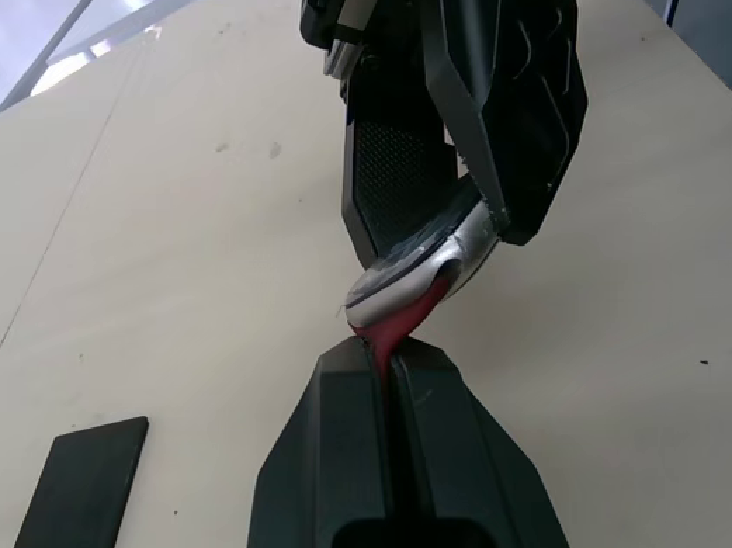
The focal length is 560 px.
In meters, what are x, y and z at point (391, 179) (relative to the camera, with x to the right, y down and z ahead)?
(0.007, -0.026, 0.153)

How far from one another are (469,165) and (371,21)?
0.078m

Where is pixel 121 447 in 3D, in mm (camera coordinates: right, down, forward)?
(-122, 87, 264)

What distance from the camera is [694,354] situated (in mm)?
176

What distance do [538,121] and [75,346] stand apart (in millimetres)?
343

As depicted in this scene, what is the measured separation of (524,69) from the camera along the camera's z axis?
9.0cm

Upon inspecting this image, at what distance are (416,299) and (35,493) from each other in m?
0.277

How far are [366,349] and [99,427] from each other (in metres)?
0.255

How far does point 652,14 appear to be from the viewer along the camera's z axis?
0.306 m

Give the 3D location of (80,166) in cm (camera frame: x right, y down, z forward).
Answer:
(-27.4, -10.3, 51.5)

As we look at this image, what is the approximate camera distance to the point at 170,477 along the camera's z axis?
0.240 meters

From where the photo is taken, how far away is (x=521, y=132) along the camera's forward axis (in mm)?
88

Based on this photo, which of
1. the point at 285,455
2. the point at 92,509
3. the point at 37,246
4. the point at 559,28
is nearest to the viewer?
the point at 285,455

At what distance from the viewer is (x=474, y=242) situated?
8.4cm

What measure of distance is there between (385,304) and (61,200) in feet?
1.629

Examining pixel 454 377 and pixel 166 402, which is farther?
pixel 166 402

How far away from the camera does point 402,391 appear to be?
0.073 metres

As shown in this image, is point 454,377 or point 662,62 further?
point 662,62

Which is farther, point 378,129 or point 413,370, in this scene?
point 378,129

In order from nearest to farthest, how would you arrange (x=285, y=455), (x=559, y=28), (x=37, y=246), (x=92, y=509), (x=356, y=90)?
(x=285, y=455), (x=559, y=28), (x=356, y=90), (x=92, y=509), (x=37, y=246)

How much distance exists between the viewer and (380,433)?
0.065 meters

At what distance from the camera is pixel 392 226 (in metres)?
0.146

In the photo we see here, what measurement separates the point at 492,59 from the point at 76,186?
0.497 m
